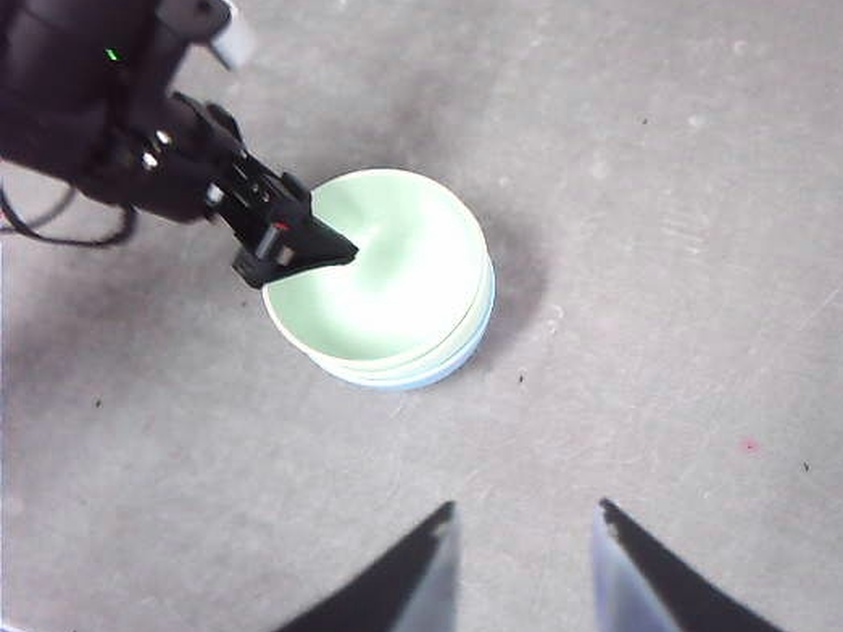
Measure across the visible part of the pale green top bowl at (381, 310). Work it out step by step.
Real size ≈ 12.6 cm
Edges: (335, 358), (428, 179)
Size in the image = sqrt((428 - 335)^2 + (358 - 179)^2) = 202 px
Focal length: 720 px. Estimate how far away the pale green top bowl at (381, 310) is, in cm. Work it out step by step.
Distance = focal length * real size / size in the image = 720 * 12.6 / 202 = 44.9 cm
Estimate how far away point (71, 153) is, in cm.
33.0
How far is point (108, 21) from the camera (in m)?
0.30
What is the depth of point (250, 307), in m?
0.54
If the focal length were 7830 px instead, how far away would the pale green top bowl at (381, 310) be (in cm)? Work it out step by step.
Distance = focal length * real size / size in the image = 7830 * 12.6 / 202 = 488.4 cm
